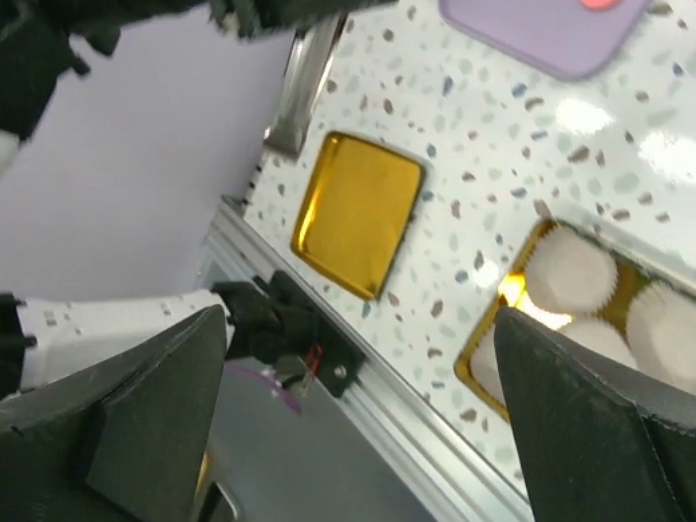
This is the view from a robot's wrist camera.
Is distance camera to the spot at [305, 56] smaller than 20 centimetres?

No

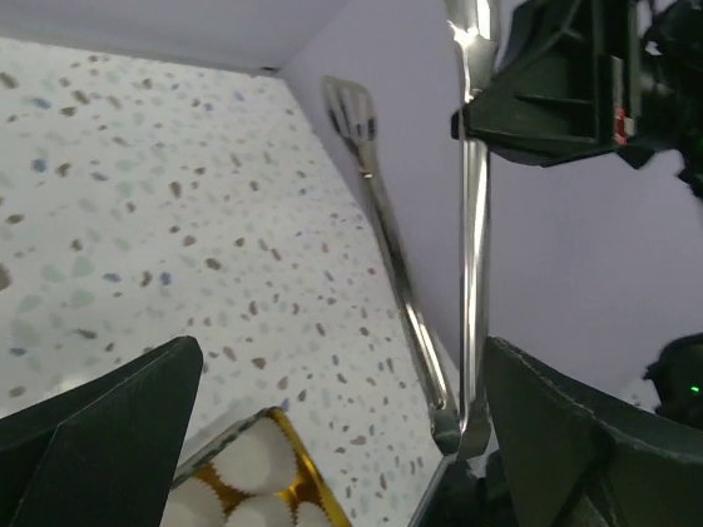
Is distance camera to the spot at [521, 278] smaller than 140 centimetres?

Yes

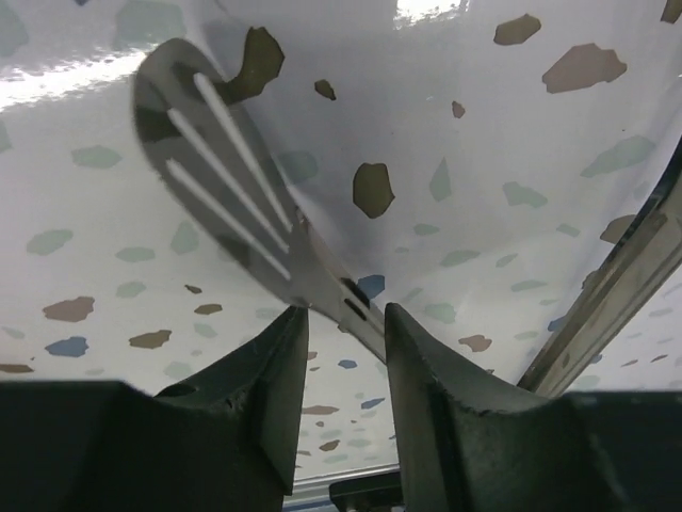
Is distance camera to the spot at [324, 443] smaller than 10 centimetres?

No

